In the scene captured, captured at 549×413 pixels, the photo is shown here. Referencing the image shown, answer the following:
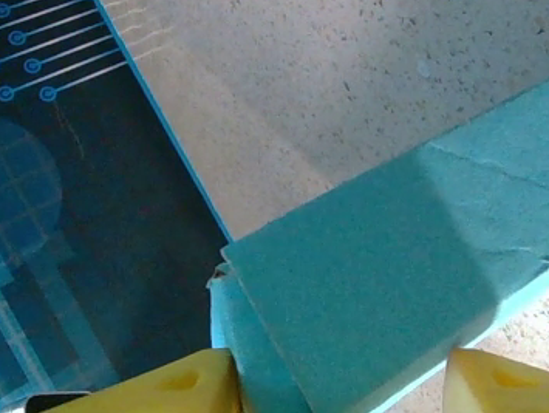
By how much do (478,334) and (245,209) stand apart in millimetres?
479

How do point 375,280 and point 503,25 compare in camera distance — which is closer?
point 375,280

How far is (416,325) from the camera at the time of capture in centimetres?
8.7

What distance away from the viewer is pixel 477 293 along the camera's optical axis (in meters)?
0.090

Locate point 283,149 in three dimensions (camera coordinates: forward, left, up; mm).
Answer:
(410, -7, 39)

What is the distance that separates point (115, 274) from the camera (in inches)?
27.64

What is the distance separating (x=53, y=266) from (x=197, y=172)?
0.186 metres

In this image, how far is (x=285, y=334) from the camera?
0.086 meters

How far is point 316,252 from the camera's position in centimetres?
9.1

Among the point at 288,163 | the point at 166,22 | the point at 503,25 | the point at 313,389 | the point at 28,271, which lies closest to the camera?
the point at 313,389

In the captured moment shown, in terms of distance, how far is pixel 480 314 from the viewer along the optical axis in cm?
8.9

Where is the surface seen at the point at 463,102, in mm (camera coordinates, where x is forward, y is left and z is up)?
(223, -72, 39)

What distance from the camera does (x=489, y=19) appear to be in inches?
7.49

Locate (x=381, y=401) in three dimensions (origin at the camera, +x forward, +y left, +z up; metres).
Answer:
(0.085, -0.015, -0.027)

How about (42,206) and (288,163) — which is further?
(42,206)

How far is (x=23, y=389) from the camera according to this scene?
2.179 ft

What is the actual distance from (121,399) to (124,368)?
25.45 inches

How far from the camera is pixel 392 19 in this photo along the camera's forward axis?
0.235m

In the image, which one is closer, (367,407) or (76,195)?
(367,407)

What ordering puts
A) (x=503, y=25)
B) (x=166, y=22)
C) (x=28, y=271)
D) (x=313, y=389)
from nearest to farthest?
(x=313, y=389), (x=503, y=25), (x=166, y=22), (x=28, y=271)

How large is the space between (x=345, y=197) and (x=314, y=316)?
19 millimetres

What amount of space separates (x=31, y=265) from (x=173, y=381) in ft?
2.125

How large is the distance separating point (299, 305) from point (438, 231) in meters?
0.025
